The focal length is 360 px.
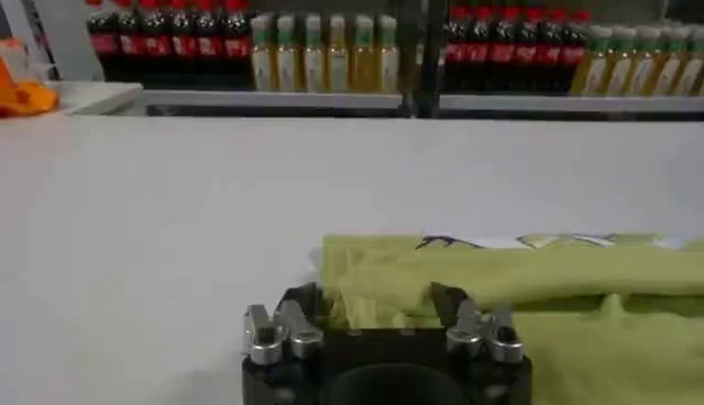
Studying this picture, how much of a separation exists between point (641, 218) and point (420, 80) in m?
0.721

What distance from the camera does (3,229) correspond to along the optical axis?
0.928 feet

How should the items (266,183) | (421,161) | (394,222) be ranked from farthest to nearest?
(421,161)
(266,183)
(394,222)

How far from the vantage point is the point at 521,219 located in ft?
1.069

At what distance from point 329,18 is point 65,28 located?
0.873 meters

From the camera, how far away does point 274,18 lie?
1.034 metres

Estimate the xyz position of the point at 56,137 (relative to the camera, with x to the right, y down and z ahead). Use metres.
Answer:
(-0.386, -0.091, 0.469)

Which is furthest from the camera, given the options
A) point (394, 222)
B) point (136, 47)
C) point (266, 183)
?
point (136, 47)

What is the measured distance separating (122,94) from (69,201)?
50.3 centimetres

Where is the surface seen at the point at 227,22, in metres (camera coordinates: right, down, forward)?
(-0.341, -0.500, 0.977)

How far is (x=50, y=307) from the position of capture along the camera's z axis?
21.3 centimetres

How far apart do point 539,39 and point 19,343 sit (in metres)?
1.239

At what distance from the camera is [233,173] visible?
0.390 metres

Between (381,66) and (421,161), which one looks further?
(381,66)

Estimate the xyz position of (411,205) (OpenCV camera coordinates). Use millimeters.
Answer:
(55, -2, 342)

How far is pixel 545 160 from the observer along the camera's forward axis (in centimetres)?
46.0

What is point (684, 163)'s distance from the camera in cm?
46.6

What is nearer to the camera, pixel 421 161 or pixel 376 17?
pixel 421 161

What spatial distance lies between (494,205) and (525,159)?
0.501 feet

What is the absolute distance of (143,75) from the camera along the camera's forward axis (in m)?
1.025

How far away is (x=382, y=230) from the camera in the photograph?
0.987 ft

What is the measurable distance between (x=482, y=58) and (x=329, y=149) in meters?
0.799
